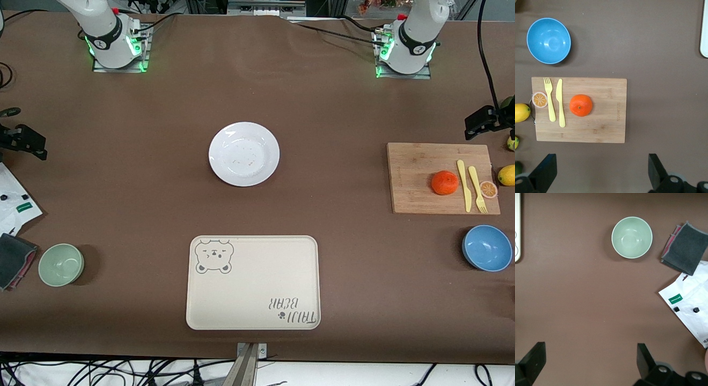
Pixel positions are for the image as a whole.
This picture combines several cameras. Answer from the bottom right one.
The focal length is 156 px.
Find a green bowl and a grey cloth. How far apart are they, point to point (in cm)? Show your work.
Green bowl: pixel (632, 237), depth ≈ 49.8 cm
Grey cloth: pixel (686, 247), depth ≈ 49.5 cm
Difference in the image plane ≈ 17.6 cm
Depth difference = 49.8 − 49.5 = 0.3 cm
Total distance = √(difference in the image plane² + depth difference²) = √(17.6² + 0.3²) = 17.6 cm
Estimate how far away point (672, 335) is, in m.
0.545
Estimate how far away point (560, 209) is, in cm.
50.5
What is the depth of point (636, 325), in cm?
54.4
